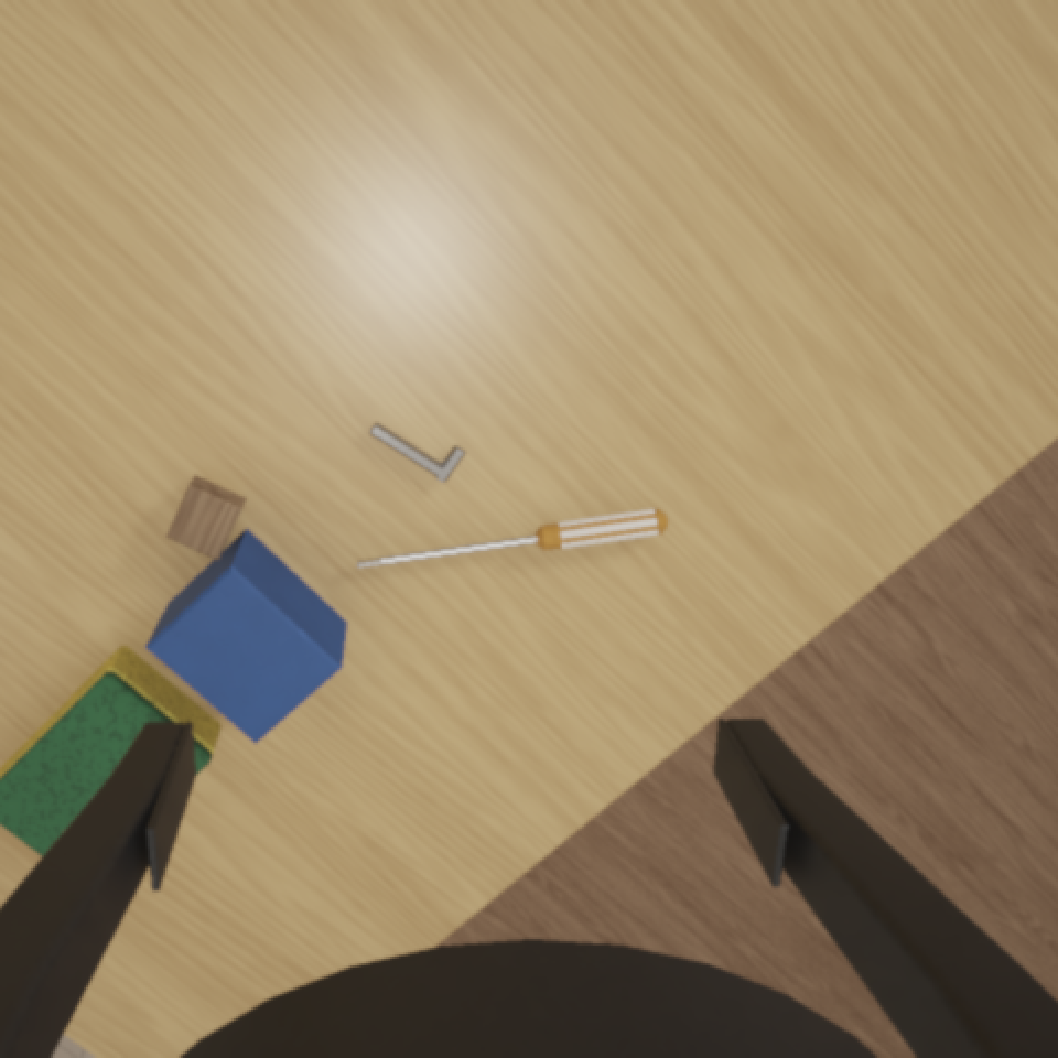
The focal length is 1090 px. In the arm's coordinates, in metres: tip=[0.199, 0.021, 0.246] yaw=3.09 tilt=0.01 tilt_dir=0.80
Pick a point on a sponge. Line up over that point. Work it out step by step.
Sponge: at (89, 748)
Where the gripper would land: (425, 400)
Offset right in the image: about -0.142 m
Offset up in the image: about -0.142 m
Image right, in the arm's axes = (cos(yaw), sin(yaw)) = (cos(3.09), sin(3.09)) = (-0.999, 0.052)
Image up, in the arm's axes = (-sin(yaw), cos(yaw)) = (-0.052, -0.999)
Move = offset right * image right + offset up * image up = -0.142 * (-0.999, 0.052) + (-0.142) * (-0.052, -0.999) = (0.149, 0.134) m
Target = tip + move = (0.199, 0.021) + (0.149, 0.134) = (0.348, 0.155) m
Distance to move = sqrt(0.149^2 + 0.134^2) = 0.200 m
Lined up before the move (within 0.02 m)? 0.200 >= 0.02, so no
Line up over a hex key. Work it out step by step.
Hex key: at (419, 455)
Where the gripper would land: (425, 400)
Offset right in the image: about -0.002 m
Offset up in the image: about -0.021 m
Image right, in the arm's axes = (cos(yaw), sin(yaw)) = (cos(3.09), sin(3.09)) = (-0.999, 0.052)
Image up, in the arm's axes = (-sin(yaw), cos(yaw)) = (-0.052, -0.999)
Move = offset right * image right + offset up * image up = -0.002 * (-0.999, 0.052) + (-0.021) * (-0.052, -0.999) = (0.003, 0.021) m
Target = tip + move = (0.199, 0.021) + (0.003, 0.021) = (0.202, 0.042) m
Distance to move = sqrt(0.003^2 + 0.021^2) = 0.021 m
Lined up before the move (within 0.02 m)? 0.021 >= 0.02, so no
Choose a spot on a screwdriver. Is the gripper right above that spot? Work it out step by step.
Screwdriver: at (554, 536)
Where the gripper would land: (425, 400)
Offset right in the image: about 0.053 m
Offset up in the image: about -0.055 m
Image right, in the arm's axes = (cos(yaw), sin(yaw)) = (cos(3.09), sin(3.09)) = (-0.999, 0.052)
Image up, in the arm's axes = (-sin(yaw), cos(yaw)) = (-0.052, -0.999)
Move = offset right * image right + offset up * image up = 0.053 * (-0.999, 0.052) + (-0.055) * (-0.052, -0.999) = (-0.050, 0.058) m
Target = tip + move = (0.199, 0.021) + (-0.050, 0.058) = (0.149, 0.079) m
Distance to move = sqrt((-0.050)^2 + 0.058^2) = 0.077 m
Lined up (within 0.02 m)? 0.077 >= 0.02, so no
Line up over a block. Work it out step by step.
Block: at (206, 516)
Where the gripper would land: (425, 400)
Offset right in the image: about -0.089 m
Offset up in the image: about -0.044 m
Image right, in the arm's axes = (cos(yaw), sin(yaw)) = (cos(3.09), sin(3.09)) = (-0.999, 0.052)
Image up, in the arm's axes = (-sin(yaw), cos(yaw)) = (-0.052, -0.999)
Move = offset right * image right + offset up * image up = -0.089 * (-0.999, 0.052) + (-0.044) * (-0.052, -0.999) = (0.091, 0.039) m
Target = tip + move = (0.199, 0.021) + (0.091, 0.039) = (0.290, 0.060) m
Distance to move = sqrt(0.091^2 + 0.039^2) = 0.099 m
Lined up before the move (within 0.02 m)? 0.099 >= 0.02, so no
